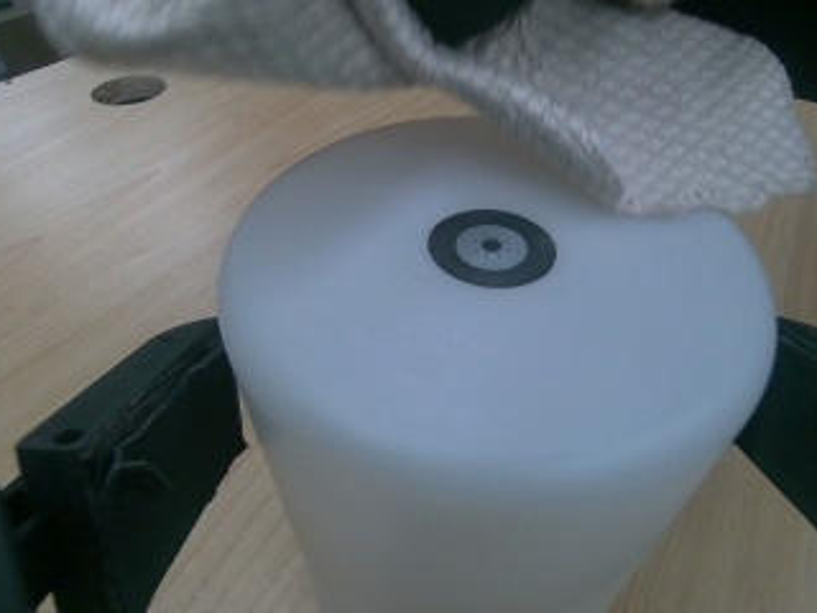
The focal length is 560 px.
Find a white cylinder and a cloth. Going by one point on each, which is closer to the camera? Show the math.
White cylinder: pixel (504, 358), depth ≈ 6.4 cm
Cloth: pixel (647, 95), depth ≈ 9.7 cm
Depths: 6.4 < 9.7
Closer to the camera: white cylinder
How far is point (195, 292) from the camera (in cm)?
24.7
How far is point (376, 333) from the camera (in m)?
0.07
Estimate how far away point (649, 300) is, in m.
0.07
